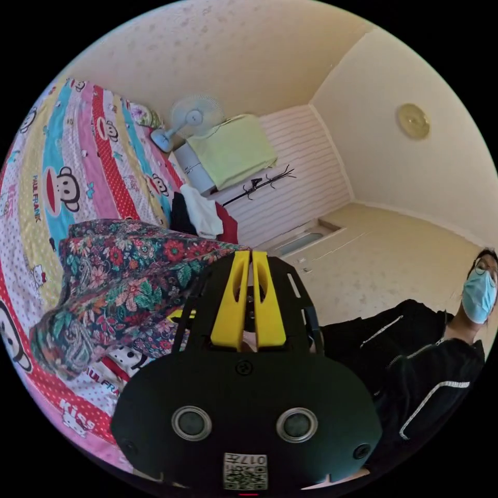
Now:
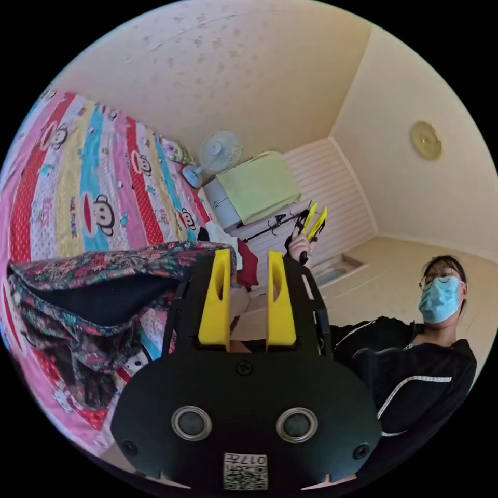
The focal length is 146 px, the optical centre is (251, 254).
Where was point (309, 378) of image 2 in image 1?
on the gripper
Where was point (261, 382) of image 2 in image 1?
on the gripper
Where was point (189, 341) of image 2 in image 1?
on the gripper
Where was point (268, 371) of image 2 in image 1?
on the gripper
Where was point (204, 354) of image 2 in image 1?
on the gripper
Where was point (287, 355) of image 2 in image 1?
on the gripper
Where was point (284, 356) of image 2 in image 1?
on the gripper
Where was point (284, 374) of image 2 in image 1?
on the gripper
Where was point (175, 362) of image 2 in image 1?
on the gripper
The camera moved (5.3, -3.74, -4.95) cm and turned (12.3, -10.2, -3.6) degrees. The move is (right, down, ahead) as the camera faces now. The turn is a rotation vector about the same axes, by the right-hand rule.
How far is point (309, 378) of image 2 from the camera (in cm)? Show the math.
Same point in image 1: it moves with the camera, so can't triangulate
Depth by eye ≈ 4.2 cm
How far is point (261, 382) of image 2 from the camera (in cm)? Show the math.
Same point in image 1: it moves with the camera, so can't triangulate
Depth by eye ≈ 4.2 cm
